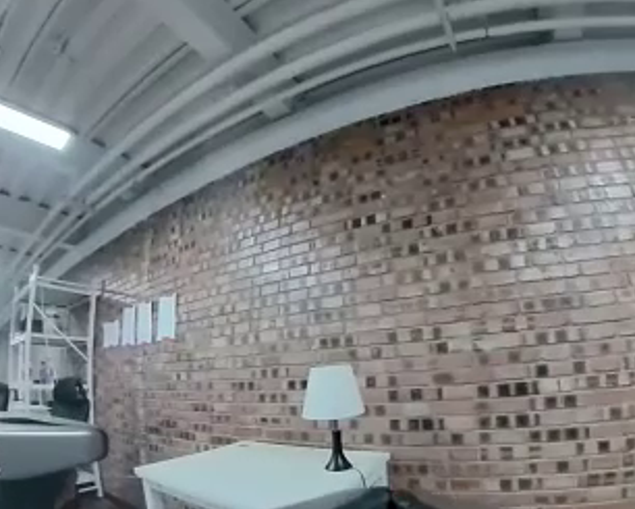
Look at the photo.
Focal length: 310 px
Please identify which of pixel (565,331) and pixel (171,82) is nearest the camera.
A. pixel (171,82)
B. pixel (565,331)
B.

Depth order question: does pixel (316,100) come after pixel (511,453) going away from the camera?
A. No
B. Yes
B.

depth from camera for pixel (191,194)
A. 3.51 m
B. 2.18 m
B.

I'd like to know which is nearer the camera: pixel (434,327) or pixel (270,231).
A. pixel (270,231)
B. pixel (434,327)
B.

